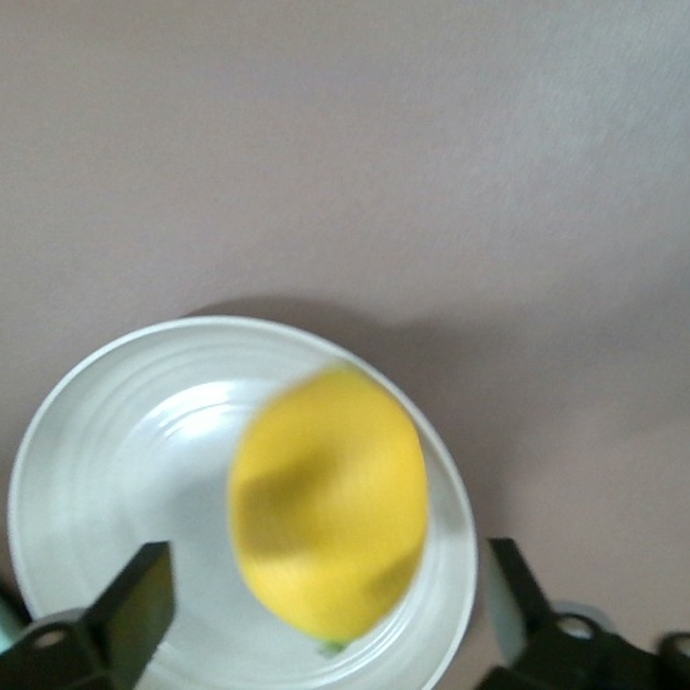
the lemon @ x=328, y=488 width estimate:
3.0 inches
